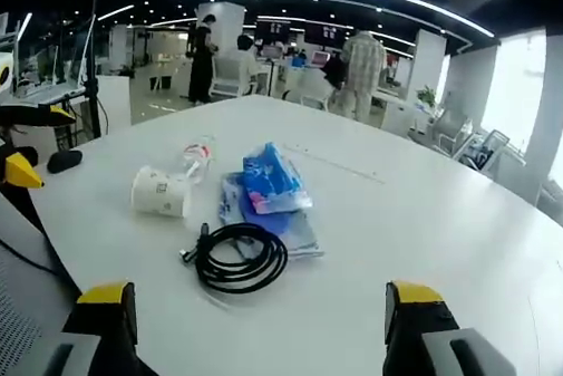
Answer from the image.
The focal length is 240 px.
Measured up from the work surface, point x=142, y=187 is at 52 millimetres.
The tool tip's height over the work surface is 127 millimetres.
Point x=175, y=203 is 33 millimetres above the work surface.
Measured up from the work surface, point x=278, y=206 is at 26 millimetres.
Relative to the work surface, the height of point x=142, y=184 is 55 millimetres.
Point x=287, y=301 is 0 millimetres above the work surface.
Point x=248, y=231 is 22 millimetres above the work surface.
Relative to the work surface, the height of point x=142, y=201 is 33 millimetres.
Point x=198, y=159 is 44 millimetres above the work surface.
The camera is 239 millimetres above the work surface.
